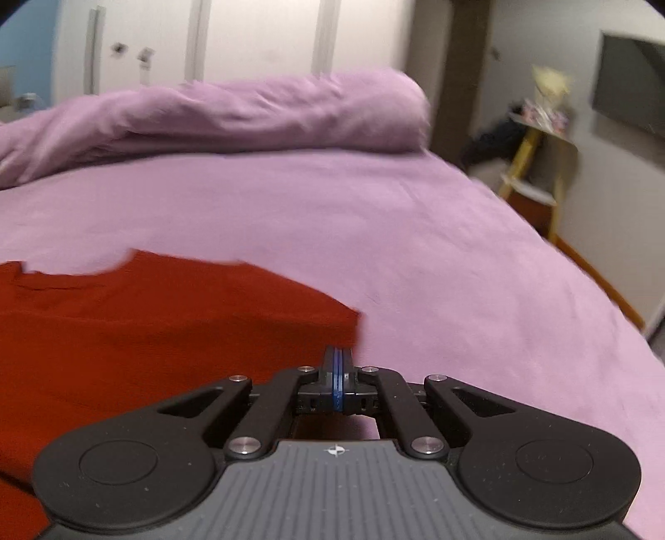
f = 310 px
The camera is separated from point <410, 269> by twenty-six centimetres.
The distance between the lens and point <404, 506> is four centimetres.
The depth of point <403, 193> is forty-two centimetres.
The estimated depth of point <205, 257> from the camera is twenty-five centimetres.
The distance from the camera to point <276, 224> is thirty centimetres.
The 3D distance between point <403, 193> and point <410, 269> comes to twenty centimetres.
